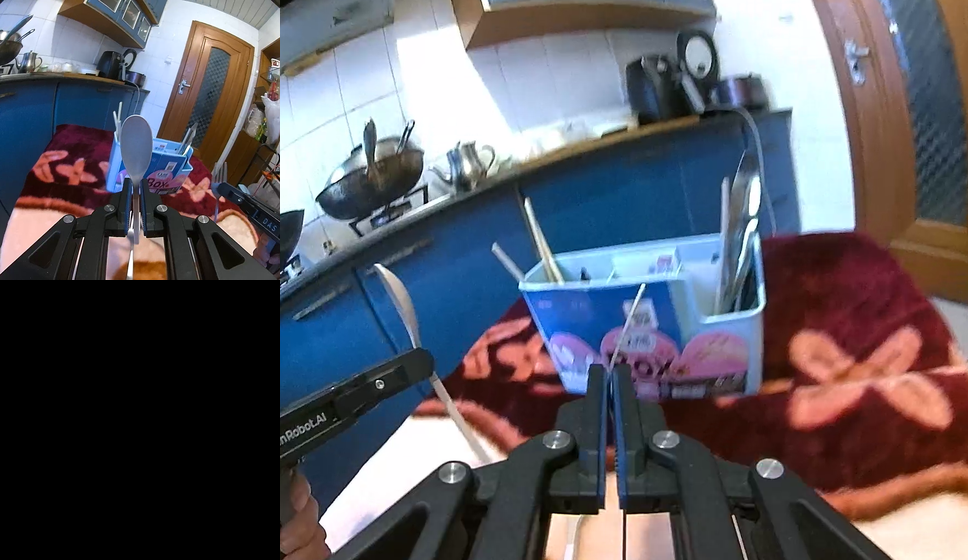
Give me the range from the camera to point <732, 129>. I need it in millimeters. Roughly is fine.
1046

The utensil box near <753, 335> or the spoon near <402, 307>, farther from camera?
utensil box

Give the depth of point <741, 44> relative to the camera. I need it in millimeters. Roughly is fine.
1220

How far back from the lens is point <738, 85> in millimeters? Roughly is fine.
1155

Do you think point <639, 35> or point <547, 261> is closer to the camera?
point <547, 261>

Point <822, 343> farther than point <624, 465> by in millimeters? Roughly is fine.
202

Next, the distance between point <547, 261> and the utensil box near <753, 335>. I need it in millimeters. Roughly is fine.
194

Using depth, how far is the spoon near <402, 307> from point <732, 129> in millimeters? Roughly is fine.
1150

